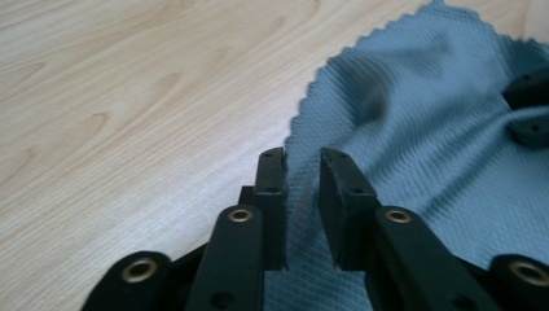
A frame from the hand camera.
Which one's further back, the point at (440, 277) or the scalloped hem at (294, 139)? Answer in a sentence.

That would be the scalloped hem at (294, 139).

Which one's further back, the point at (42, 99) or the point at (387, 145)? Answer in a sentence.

That would be the point at (42, 99).

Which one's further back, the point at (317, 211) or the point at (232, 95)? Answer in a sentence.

That would be the point at (232, 95).

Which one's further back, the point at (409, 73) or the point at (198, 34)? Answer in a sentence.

That would be the point at (198, 34).

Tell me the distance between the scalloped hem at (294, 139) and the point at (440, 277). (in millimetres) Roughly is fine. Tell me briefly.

Around 111 mm, point to point.

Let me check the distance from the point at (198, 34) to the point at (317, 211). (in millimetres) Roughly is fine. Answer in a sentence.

I get 151 mm.

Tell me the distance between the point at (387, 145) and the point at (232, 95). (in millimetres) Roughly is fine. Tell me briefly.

About 95 mm apart.

